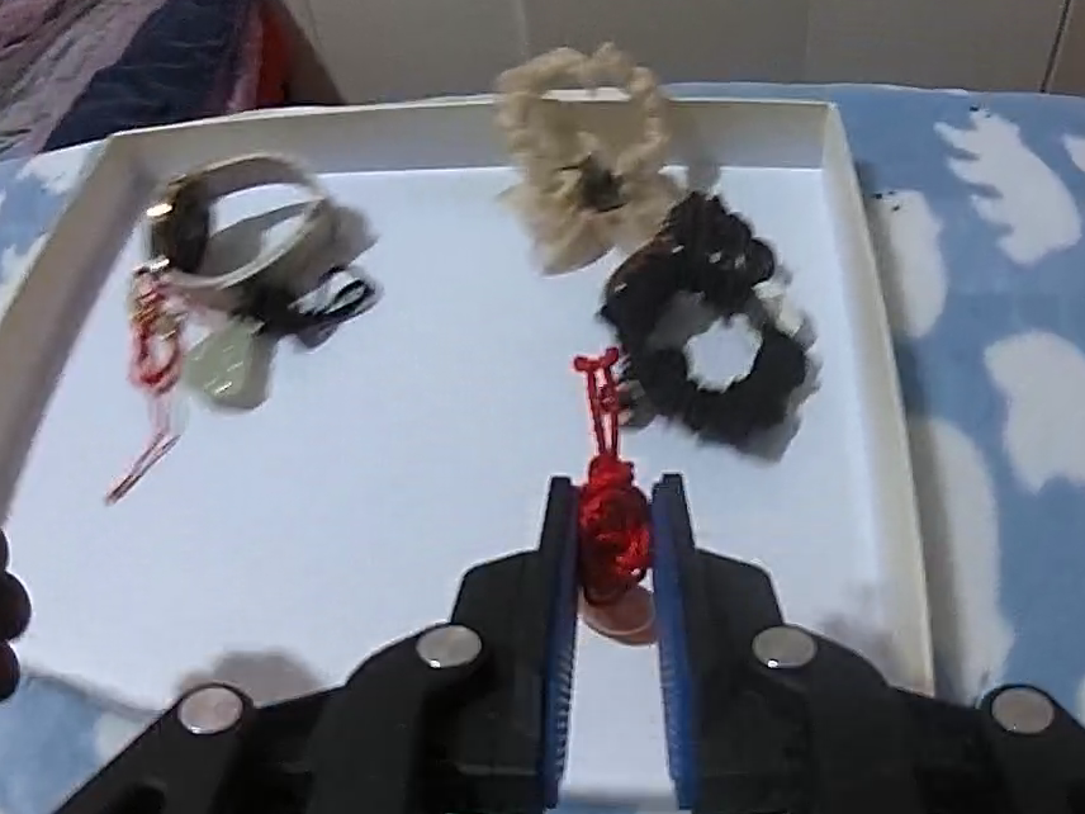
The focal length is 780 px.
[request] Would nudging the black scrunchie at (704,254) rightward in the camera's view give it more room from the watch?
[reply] yes
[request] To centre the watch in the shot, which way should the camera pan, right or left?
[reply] left
